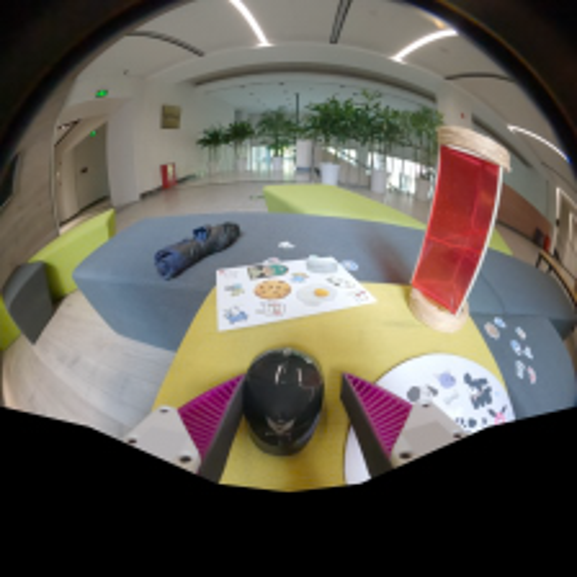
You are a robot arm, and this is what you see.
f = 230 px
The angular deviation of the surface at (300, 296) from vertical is 89°.
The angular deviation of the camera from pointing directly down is 55°.
